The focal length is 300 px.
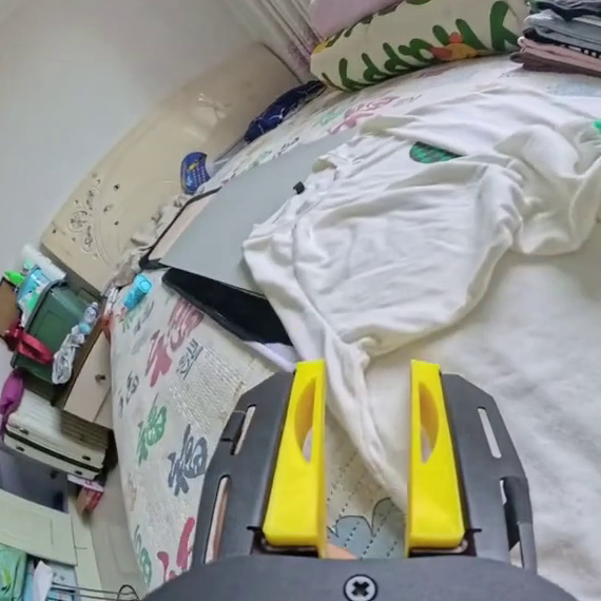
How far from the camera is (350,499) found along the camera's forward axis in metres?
0.313

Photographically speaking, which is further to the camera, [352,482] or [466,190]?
[466,190]

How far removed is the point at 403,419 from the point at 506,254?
10.73 inches

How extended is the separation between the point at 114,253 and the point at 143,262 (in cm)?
103.5

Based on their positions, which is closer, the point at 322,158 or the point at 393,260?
the point at 393,260

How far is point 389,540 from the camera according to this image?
0.831 ft

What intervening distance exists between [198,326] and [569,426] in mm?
948

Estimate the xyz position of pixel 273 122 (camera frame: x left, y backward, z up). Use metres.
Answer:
(0.396, -3.212, 2.066)

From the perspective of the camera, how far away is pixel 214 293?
956mm

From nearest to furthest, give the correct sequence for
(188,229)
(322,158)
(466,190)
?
(466,190)
(322,158)
(188,229)

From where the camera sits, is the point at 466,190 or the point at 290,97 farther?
the point at 290,97

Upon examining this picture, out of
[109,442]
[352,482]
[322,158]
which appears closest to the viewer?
[352,482]

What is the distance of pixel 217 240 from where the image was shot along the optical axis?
4.379 feet

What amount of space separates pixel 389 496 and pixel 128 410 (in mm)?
1121

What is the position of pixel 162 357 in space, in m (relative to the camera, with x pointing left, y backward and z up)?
(0.511, -1.031, -0.188)

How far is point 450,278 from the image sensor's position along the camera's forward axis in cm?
38.9

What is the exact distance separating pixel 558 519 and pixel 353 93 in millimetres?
2741

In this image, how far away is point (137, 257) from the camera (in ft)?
9.062

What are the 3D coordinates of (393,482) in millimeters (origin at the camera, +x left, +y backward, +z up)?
(-100, -280, -205)

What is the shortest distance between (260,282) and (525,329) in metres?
0.595

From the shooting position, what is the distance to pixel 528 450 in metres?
0.209

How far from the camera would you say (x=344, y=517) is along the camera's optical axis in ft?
1.000

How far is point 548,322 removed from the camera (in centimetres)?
26.3
